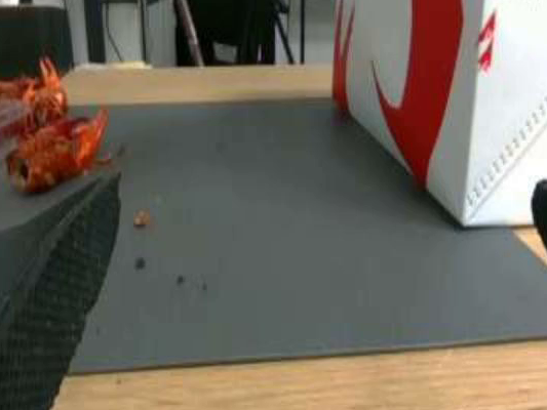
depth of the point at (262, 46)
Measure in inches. 91.2 inches.
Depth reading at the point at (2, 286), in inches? 3.2 inches.
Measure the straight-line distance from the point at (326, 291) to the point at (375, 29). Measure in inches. 8.4 inches.
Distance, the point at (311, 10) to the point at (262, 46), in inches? 21.0 inches.
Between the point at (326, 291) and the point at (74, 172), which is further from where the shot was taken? The point at (74, 172).
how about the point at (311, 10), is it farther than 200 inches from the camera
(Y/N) N.
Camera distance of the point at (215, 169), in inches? 14.3 inches.
